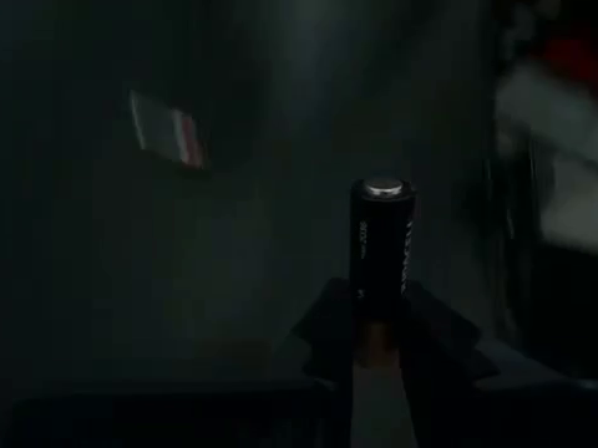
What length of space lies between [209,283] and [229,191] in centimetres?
6.1

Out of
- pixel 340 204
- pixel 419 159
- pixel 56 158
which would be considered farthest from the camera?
pixel 419 159

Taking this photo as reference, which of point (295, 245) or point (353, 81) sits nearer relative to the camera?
point (295, 245)

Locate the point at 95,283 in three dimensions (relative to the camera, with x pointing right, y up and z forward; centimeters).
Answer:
(-10.6, -3.1, 21.9)

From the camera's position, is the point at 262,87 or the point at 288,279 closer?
the point at 288,279

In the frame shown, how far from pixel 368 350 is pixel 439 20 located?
0.423 metres

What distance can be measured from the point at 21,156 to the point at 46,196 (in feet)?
0.087

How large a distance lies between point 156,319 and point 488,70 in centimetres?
39.8

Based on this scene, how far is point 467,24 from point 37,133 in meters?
0.419

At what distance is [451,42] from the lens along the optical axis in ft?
1.330

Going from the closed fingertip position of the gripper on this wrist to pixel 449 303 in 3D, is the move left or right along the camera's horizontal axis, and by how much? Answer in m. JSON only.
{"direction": "right", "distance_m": 0.091}

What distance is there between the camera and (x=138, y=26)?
0.937 feet

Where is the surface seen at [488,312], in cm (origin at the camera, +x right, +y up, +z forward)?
(14.6, -6.9, 29.8)

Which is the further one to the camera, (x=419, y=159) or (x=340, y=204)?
(x=419, y=159)

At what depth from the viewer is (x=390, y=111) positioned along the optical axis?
1.111 ft

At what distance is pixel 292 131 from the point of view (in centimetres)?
29.6

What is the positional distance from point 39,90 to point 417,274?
0.876ft

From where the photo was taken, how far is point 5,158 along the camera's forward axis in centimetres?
22.8

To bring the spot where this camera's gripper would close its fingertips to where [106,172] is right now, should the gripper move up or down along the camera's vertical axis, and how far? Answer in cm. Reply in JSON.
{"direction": "up", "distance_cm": 5.0}

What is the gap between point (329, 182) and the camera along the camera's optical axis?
291mm

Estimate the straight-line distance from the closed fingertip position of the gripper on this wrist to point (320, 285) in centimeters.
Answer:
15.4

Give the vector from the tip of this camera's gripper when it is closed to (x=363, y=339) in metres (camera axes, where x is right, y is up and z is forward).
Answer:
(-0.005, -0.007, -0.015)

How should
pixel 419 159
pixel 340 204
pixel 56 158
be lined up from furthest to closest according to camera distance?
pixel 419 159 → pixel 340 204 → pixel 56 158

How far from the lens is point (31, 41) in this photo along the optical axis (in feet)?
0.843

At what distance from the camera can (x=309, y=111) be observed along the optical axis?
30.9 cm

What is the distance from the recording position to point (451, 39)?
408mm

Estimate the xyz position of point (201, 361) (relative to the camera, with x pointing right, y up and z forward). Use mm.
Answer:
(-52, -74, 221)
